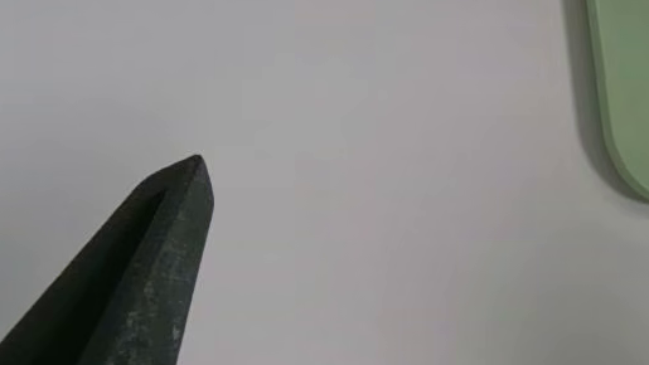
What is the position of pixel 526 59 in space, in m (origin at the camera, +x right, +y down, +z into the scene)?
(0.088, -0.053, 0.344)

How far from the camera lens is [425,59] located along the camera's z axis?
337 millimetres

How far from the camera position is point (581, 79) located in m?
0.346

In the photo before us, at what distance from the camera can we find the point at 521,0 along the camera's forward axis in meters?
0.350

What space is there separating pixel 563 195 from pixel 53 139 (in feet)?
0.651

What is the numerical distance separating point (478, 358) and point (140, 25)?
0.594 feet

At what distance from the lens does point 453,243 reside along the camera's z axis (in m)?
0.321

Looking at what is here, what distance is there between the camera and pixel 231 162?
1.032 feet

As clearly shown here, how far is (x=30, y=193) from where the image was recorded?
0.302m

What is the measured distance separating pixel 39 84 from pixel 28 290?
74 millimetres

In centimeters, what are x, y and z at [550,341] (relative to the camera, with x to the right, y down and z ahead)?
(9.1, 6.4, 31.7)

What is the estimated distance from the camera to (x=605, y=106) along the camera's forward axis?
33.4 cm

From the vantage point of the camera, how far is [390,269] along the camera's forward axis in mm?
315

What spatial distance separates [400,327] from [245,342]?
0.058 metres

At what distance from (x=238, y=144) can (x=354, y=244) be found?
0.058 meters

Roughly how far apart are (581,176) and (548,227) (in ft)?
0.091

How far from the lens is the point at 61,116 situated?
31.0 centimetres

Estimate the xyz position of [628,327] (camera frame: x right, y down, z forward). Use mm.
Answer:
(127, 61, 324)
